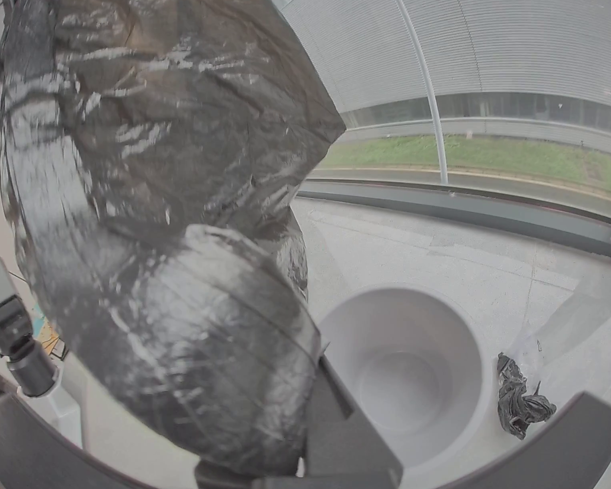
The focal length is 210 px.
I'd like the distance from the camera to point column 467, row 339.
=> 7.4 in.
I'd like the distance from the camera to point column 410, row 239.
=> 22.6 in.
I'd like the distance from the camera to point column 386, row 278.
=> 21.2 in.
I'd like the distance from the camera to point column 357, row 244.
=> 26.1 in.
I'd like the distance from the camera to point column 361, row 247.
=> 25.5 in.
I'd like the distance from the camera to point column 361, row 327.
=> 12.4 in.
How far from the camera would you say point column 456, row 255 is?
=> 18.5 in.
